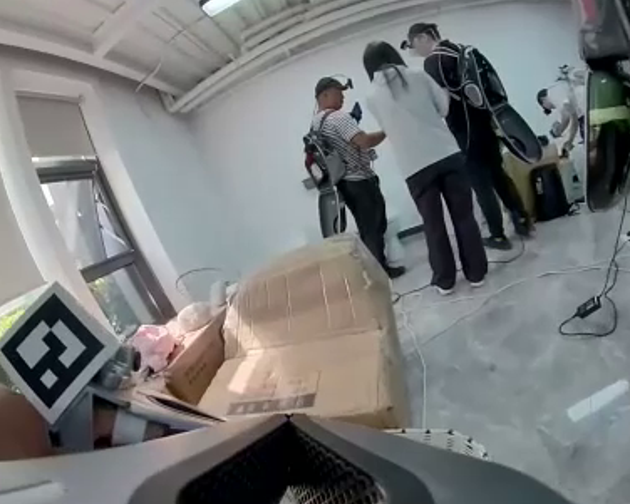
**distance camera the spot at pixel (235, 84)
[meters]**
~2.722 m

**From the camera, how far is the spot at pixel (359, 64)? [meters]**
~2.590 m

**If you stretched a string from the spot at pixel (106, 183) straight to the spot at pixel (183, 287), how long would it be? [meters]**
~1.086 m

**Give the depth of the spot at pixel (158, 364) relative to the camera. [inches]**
~29.6 in

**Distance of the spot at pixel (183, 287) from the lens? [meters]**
~1.864 m

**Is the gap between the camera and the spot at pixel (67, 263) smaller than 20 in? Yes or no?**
No

